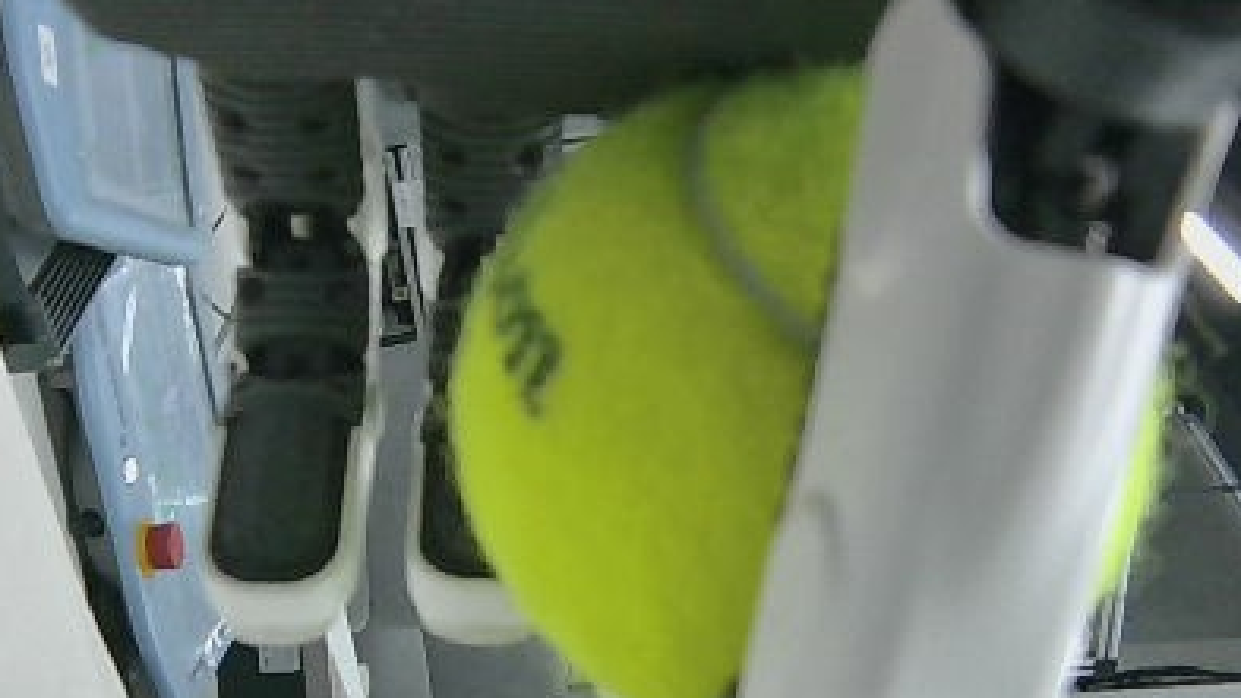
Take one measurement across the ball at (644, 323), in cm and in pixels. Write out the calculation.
Actual span: about 4.4 cm
Edges: (567, 654), (701, 85)
Span in the image = sqrt((701 - 567)^2 + (654 - 85)^2) = 585 px
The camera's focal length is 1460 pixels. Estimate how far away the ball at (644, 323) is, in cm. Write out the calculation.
Distance from the camera = focal length * actual span / span in the image = 1460 * 4.4 / 585 = 11.0 cm
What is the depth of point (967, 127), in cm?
7.5
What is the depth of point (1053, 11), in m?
0.071
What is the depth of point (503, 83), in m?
0.104
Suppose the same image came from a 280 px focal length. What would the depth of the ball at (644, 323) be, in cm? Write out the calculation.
Distance from the camera = focal length * actual span / span in the image = 280 * 4.4 / 585 = 2.1 cm
